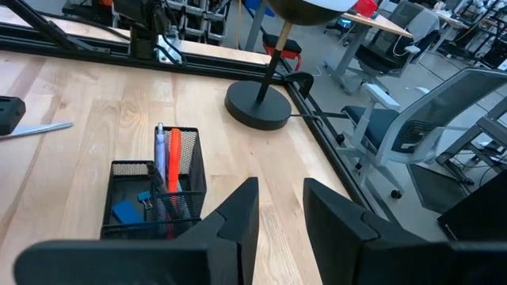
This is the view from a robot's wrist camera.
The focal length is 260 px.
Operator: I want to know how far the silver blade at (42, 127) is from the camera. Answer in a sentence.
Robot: The silver blade at (42, 127) lies at roughly 37.5 centimeters from the camera.
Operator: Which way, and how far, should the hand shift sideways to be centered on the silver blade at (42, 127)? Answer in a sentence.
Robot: To line the gripper up with the silver blade at (42, 127), it needs to move 32.5 centimeters to the left.
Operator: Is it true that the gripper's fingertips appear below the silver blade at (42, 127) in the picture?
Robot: Yes.
